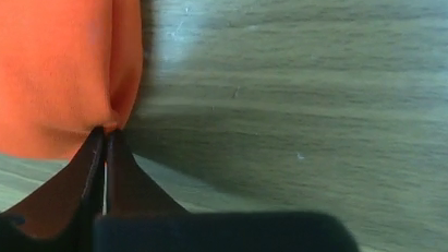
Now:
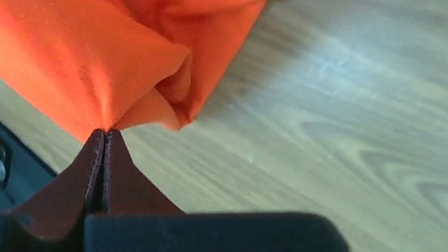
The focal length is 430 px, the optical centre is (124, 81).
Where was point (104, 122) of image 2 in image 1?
moved
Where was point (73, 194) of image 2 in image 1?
on the gripper
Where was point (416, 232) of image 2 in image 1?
out of view
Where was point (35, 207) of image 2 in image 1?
on the gripper
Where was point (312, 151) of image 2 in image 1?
out of view
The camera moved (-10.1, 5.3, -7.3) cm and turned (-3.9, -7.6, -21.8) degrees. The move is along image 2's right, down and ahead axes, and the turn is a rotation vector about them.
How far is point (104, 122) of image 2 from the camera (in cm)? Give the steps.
Same point in image 1: it moved, so can't triangulate
Estimated depth: about 14.1 cm
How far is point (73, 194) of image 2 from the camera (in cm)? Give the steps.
Same point in image 1: it moves with the camera, so can't triangulate
Estimated depth: about 8.8 cm
